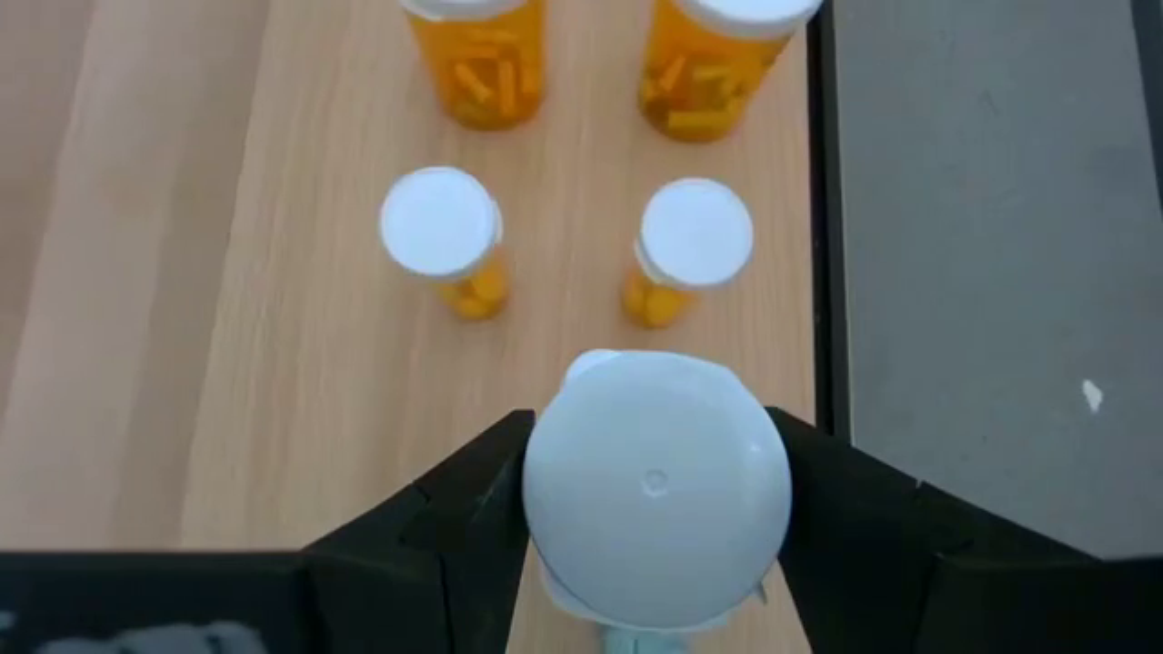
Prompt: What's the white cap @ column 438, row 211's width?
Response: 27 millimetres

Prompt: What's the range from the camera to the white cap @ column 438, row 211?
Response: 134 millimetres

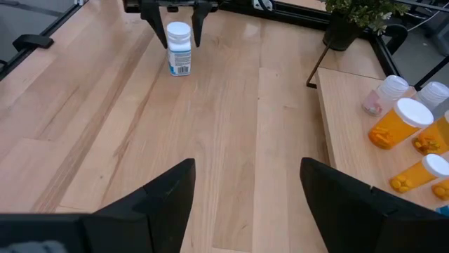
Prompt: What's the white bottle @ column 178, row 28's width?
Response: 37 millimetres

Prompt: What's the range from the camera to the white cap @ column 412, row 111?
Response: 286 millimetres

